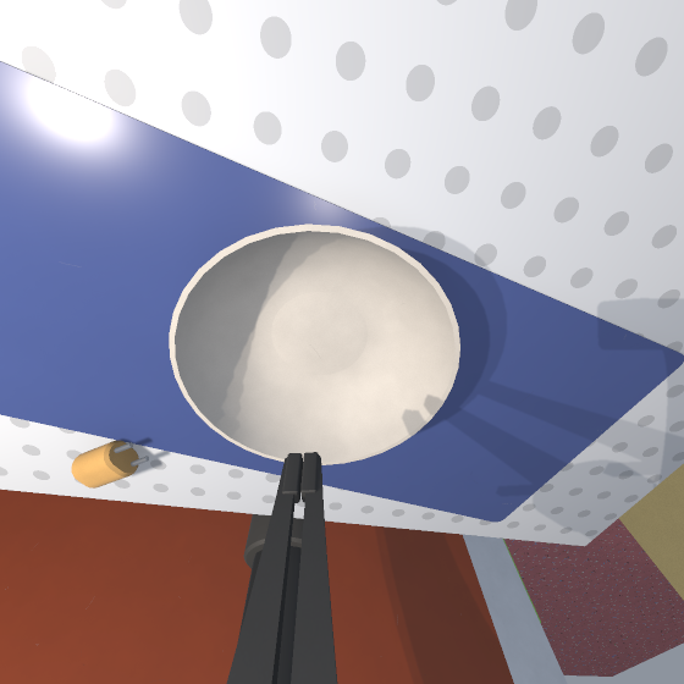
Relative to the camera, is the point at [165, 418] nearer than the point at [530, 514]?
yes
Relative to the camera, is the point at [312, 66] nearer than the plug @ [106, 464]?
yes
Relative to the camera, is the bowl @ [314, 343] nearer than the point at [385, 156]?
no
Relative to the camera, is the point at [205, 677] nearer than the point at [453, 172]?
no
Estimate how far from the lens the point at [660, 23] is. Tell me briefly.
Roughly 148 millimetres.
